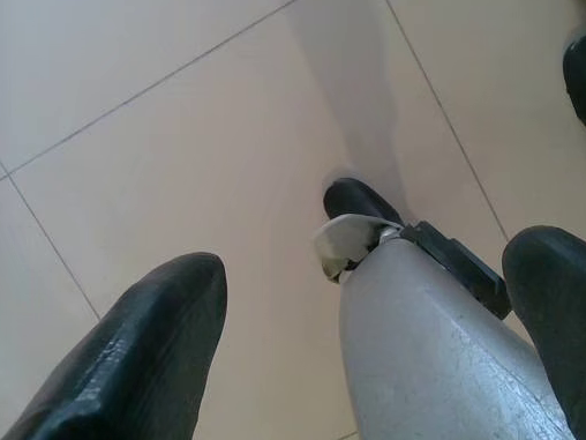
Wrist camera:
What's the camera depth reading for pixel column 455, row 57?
23 inches
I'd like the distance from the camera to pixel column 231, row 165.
26 inches
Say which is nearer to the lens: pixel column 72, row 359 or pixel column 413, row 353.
pixel column 72, row 359
